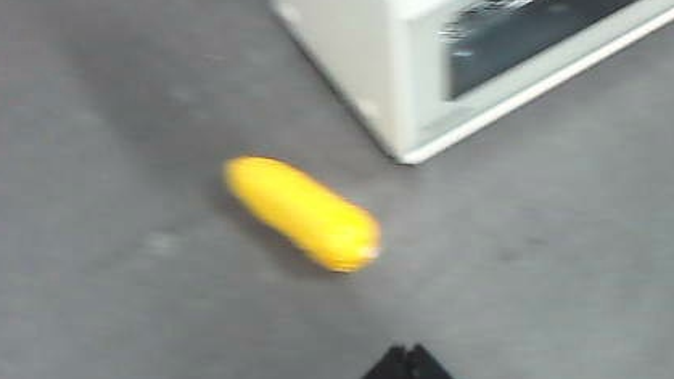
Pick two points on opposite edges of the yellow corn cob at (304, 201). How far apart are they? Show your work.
Actual span ≈ 4.7 cm
Edges: (285, 235), (317, 181)
Span in the image = √((317 − 285)² + (235 − 181)²) = 63 px
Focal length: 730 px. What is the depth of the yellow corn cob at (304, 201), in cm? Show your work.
Distance from the camera = focal length × actual span / span in the image = 730 × 4.7 / 63 = 54.5 cm
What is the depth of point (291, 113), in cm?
62.6
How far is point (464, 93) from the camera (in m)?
0.531
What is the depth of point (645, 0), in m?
0.586
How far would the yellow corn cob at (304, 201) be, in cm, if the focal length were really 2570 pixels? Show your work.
Distance from the camera = focal length × actual span / span in the image = 2570 × 4.7 / 63 = 191.7 cm
